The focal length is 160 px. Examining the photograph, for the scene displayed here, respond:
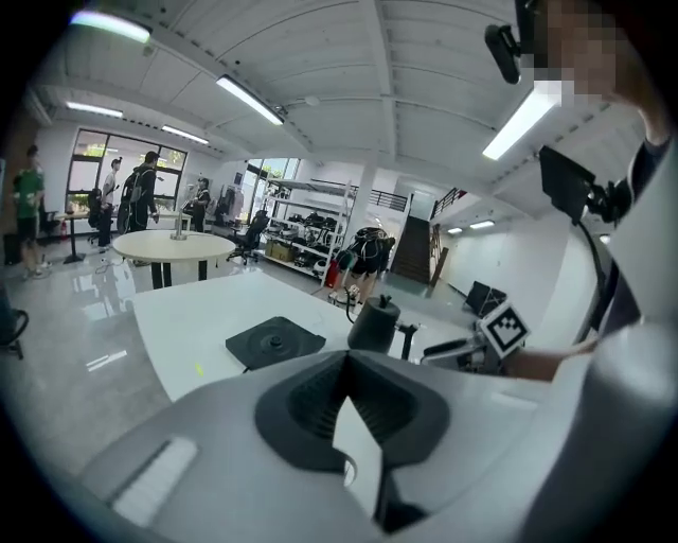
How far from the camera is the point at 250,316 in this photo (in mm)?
446

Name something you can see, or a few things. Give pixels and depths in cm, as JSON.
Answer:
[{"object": "kettle", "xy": [372, 325], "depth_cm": 40.3}]

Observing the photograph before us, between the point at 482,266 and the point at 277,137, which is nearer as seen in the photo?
the point at 277,137

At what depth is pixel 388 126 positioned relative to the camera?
1690 mm

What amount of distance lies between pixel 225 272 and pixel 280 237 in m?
1.285

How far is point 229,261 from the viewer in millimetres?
2798

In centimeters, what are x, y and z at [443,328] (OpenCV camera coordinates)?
(173.6, 97.8, 242.8)

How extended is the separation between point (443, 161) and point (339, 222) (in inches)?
88.75

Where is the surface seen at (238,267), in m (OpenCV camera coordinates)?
(-1.929, -0.076, 2.661)

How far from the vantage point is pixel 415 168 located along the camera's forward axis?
8.493 feet

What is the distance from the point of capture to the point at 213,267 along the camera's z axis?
7.723 ft

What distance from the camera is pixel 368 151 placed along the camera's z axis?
2.813 meters

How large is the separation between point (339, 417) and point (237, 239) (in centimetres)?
334.4

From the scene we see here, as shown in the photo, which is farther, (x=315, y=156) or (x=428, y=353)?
(x=315, y=156)

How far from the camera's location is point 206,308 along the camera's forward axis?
0.401m

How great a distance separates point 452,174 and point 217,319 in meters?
3.757

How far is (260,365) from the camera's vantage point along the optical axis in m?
0.278
